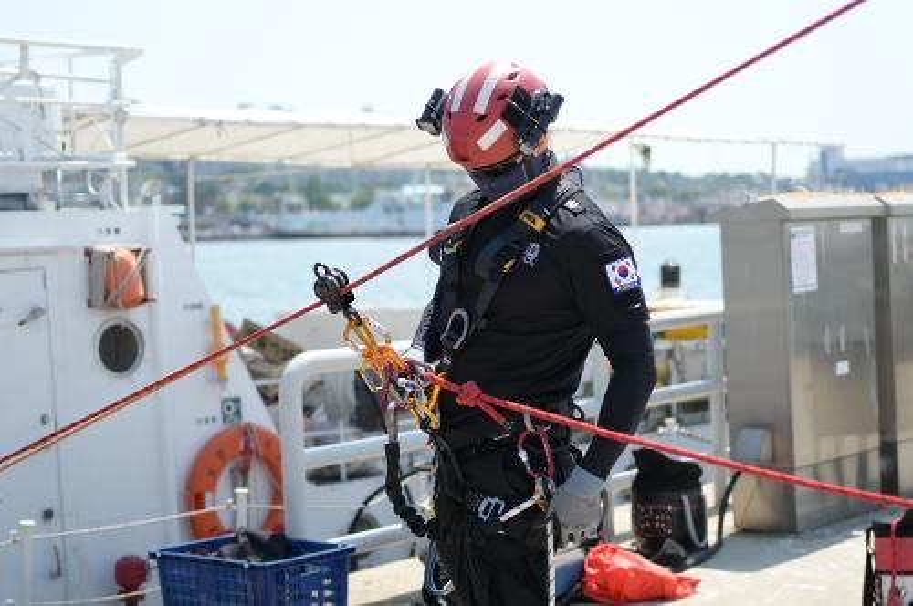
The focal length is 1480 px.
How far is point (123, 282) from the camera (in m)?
8.766
